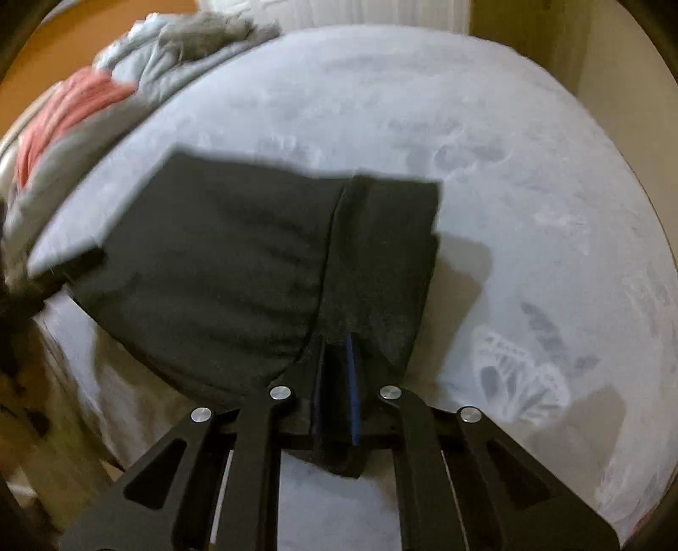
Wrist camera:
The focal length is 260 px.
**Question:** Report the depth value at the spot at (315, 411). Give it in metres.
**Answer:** Around 0.072 m.

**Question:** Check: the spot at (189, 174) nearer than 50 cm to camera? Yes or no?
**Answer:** Yes

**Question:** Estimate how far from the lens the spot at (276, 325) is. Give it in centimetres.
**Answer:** About 14.7 cm from the camera.

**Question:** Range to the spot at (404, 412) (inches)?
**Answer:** 2.7 in, roughly.

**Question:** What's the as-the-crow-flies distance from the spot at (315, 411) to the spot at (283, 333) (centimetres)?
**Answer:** About 7.7 cm apart.

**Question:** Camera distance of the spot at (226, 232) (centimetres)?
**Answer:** The camera is 18.7 cm from the spot at (226, 232).

